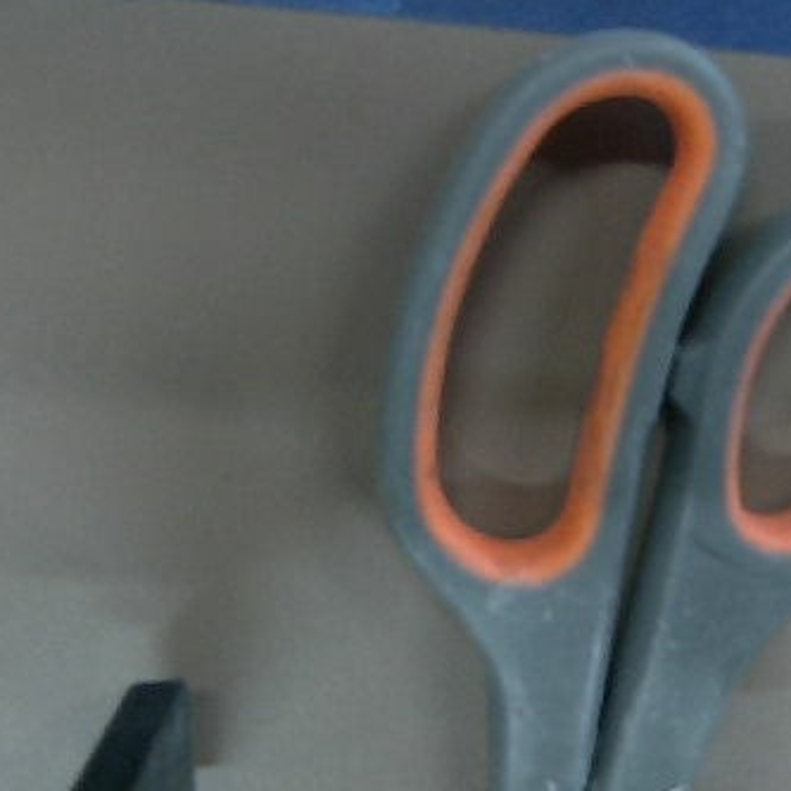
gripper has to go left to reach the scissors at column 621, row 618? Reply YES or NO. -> NO.
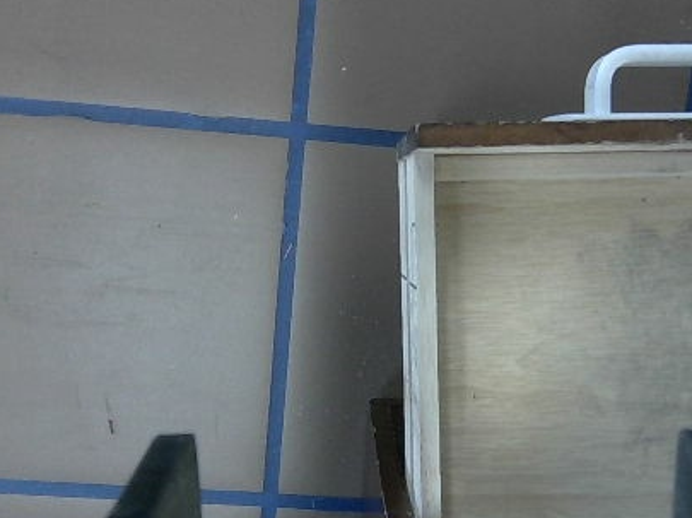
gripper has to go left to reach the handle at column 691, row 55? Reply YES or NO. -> NO.
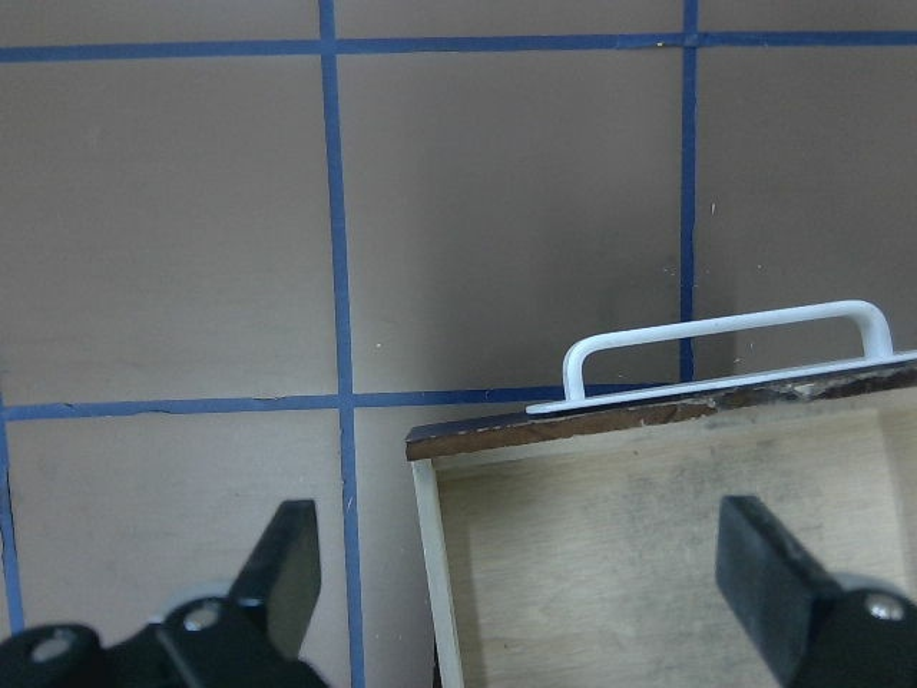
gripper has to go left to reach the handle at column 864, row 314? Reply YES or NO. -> NO.
